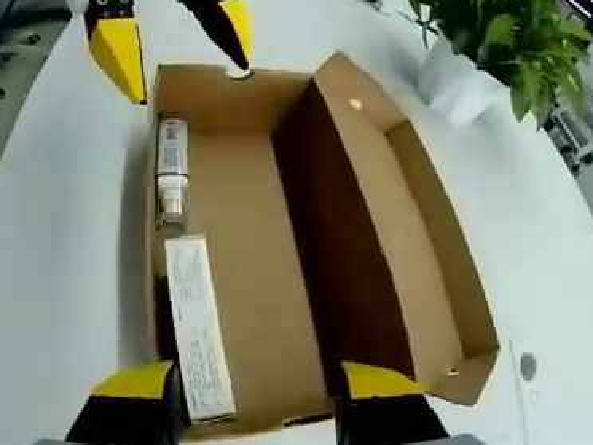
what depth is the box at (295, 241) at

The box at (295, 241) sits about 12.3 inches away.

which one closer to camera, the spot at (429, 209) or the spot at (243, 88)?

The nearer one is the spot at (243, 88).

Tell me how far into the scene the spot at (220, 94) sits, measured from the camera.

Roughly 12.0 inches.

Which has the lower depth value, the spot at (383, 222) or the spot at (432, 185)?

The spot at (383, 222) is closer.

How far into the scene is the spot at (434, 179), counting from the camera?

Looks like 14.5 inches.

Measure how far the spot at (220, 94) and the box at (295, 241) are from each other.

That's roughly 6.3 inches.

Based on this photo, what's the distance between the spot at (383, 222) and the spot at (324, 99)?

5.0 inches

